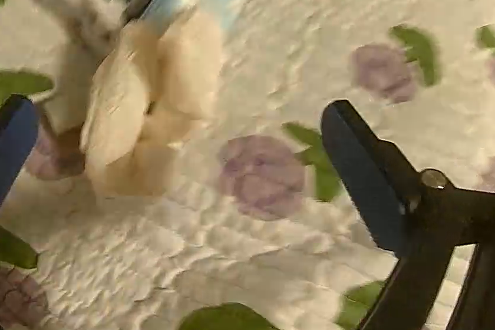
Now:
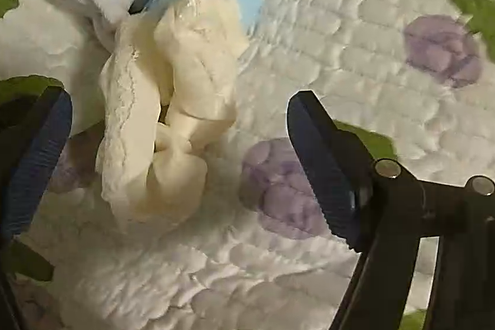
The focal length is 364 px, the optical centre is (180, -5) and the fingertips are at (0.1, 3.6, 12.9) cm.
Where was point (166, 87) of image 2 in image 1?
[156, 86]
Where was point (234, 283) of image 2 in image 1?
[211, 264]
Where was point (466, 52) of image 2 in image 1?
[403, 76]
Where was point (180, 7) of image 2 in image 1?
[183, 20]
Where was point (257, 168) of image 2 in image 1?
[231, 160]
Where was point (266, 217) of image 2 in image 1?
[238, 201]
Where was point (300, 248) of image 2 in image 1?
[268, 230]
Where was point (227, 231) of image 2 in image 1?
[205, 215]
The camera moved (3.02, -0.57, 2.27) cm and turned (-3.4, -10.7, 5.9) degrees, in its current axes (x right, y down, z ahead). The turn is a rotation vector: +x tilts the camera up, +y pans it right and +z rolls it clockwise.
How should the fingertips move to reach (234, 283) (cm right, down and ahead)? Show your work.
Same point in image 1: (211, 264)
Lens distortion: large, but it has little effect on this depth
With the camera's turn undone = (211, 264) rotated by (3.4, 10.7, -5.9) degrees = (305, 234)
Shift in x = 305 − 234 = 71 px
Pixels from centre = 305 − 180 = 125 px
Depth = (focal length × move right − pixels from centre × move ahead) ÷ shift = (364 × 3.02 − 125 × 2.27) ÷ 71 = (1099.28 − 283.75) ÷ 71 = 815.53 ÷ 71 = 11.5 cm
Right of the camera ≈ 2.3 cm
Down from the camera ≈ 12.0 cm
Offset = (right, down, depth) − fingertips = (2.3, 12.0, 11.5) − (0.1, 3.6, 12.9) = (2.2, 8.4, -1.4) cm
Is that point where the fingertips would close? no
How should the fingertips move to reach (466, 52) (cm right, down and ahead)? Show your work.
Same point in image 1: (403, 76)
Lens distortion: too large to triangulate
Estimated depth ≈ 13.9 cm
Right of the camera ≈ 14.3 cm
Down from the camera ≈ 2.8 cm
Offset = (right, down, depth) − fingertips = (14.3, 2.8, 13.9) − (0.1, 3.6, 12.9) = (14.2, -0.8, 1.0) cm
Is that point where the fingertips would close? no
